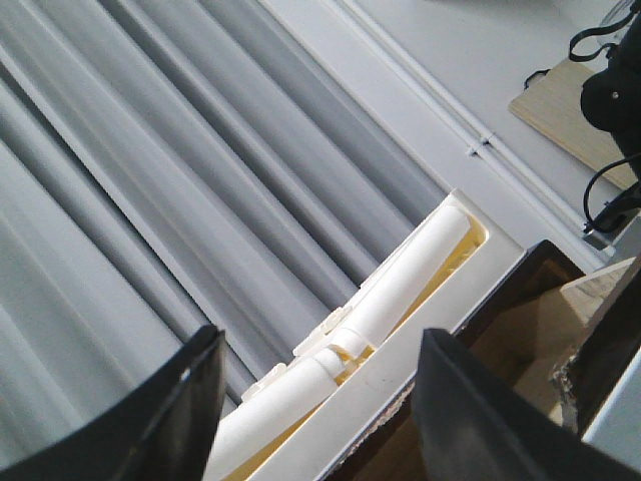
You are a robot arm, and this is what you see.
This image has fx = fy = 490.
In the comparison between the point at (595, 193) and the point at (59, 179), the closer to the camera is the point at (59, 179).
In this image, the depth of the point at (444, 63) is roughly 118.5 cm.
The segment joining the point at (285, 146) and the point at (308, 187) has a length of 10.5 cm.
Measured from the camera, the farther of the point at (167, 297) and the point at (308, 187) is the point at (308, 187).
